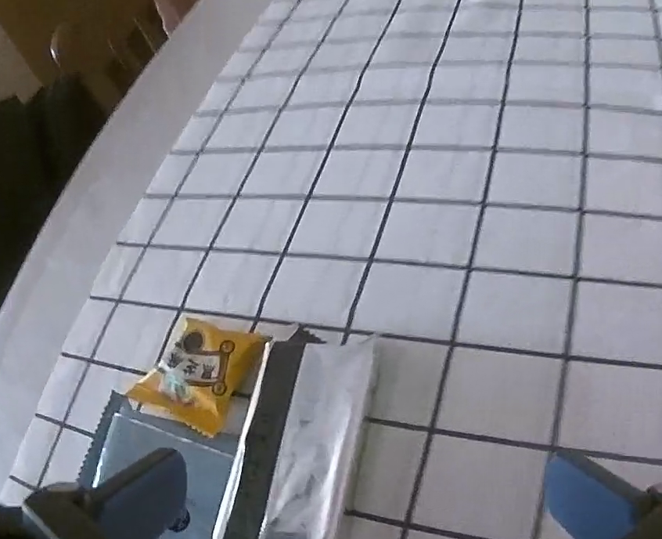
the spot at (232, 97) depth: 39.9 centimeters.
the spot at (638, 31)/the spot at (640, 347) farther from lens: The spot at (638, 31).
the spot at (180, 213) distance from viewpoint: 34.1 centimeters.
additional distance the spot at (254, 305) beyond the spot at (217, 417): 5.2 centimeters.
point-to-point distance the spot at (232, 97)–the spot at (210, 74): 5.2 centimeters.
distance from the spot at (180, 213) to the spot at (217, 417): 15.3 centimeters.
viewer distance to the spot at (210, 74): 43.3 centimeters.
